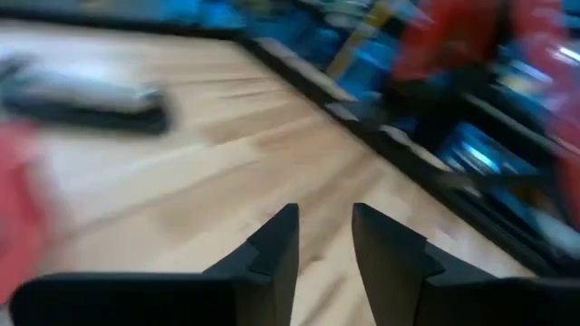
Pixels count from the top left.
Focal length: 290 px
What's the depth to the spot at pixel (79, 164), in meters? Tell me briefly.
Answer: It's 0.242 m away.
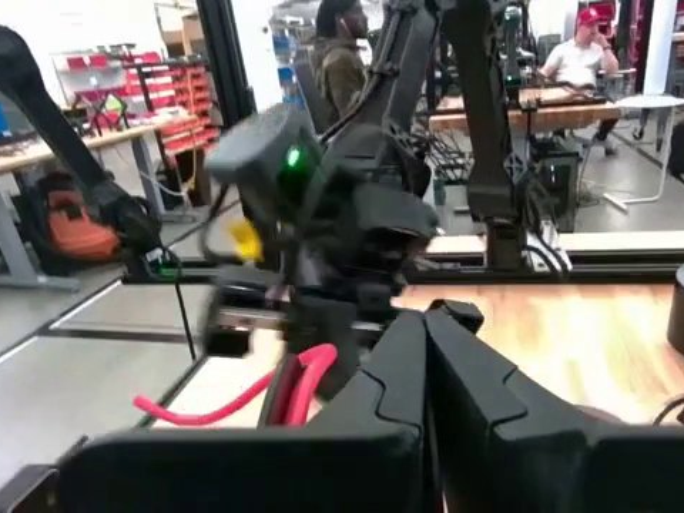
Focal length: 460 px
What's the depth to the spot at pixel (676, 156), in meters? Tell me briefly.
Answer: It's 3.211 m away.
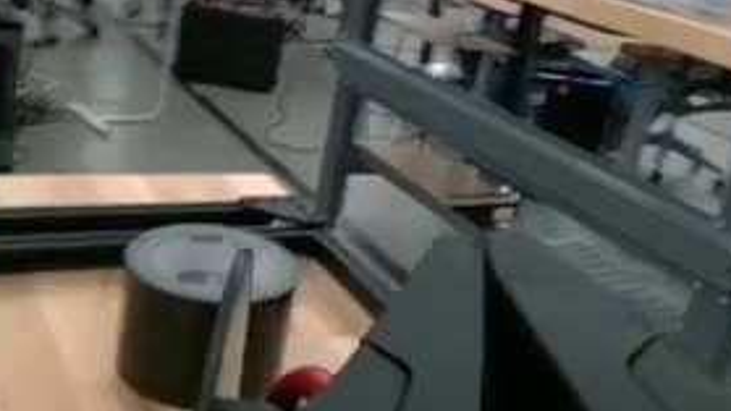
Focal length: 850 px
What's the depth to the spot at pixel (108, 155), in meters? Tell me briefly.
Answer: It's 2.971 m away.
